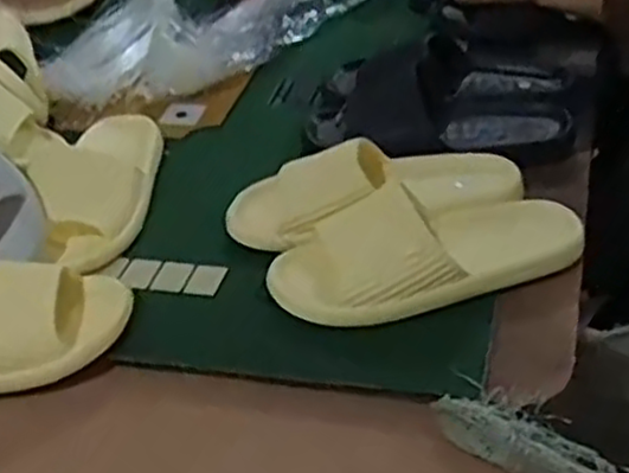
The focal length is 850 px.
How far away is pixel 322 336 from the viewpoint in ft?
2.227

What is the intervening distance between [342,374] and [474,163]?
0.265 meters

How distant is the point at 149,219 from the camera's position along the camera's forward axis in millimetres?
822

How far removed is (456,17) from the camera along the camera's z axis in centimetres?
110.3

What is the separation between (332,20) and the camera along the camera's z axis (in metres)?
1.205

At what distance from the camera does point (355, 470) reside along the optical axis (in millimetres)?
610

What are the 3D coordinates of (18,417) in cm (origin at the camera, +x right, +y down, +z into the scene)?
(-22.2, 13.8, 64.5)

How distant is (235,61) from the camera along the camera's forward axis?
40.77 inches

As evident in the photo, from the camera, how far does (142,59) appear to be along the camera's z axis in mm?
1056

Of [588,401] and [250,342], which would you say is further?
[588,401]

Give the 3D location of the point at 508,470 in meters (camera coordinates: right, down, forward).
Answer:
(0.136, 0.163, 0.571)

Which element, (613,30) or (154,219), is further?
(613,30)

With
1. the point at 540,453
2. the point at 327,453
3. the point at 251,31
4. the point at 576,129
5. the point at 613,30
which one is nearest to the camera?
the point at 540,453

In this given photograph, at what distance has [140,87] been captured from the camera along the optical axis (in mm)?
1044

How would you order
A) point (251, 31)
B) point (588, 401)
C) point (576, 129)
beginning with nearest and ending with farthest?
point (588, 401)
point (576, 129)
point (251, 31)

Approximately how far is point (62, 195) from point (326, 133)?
282mm

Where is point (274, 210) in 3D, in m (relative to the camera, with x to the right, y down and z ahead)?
(-0.034, -0.021, 0.766)

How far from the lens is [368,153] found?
785 mm

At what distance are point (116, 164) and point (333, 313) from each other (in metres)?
0.280

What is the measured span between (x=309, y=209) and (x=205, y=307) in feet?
0.418

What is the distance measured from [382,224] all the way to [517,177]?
0.180m

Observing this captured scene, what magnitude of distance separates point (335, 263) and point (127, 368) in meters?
0.185

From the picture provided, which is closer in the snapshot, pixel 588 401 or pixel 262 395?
pixel 262 395
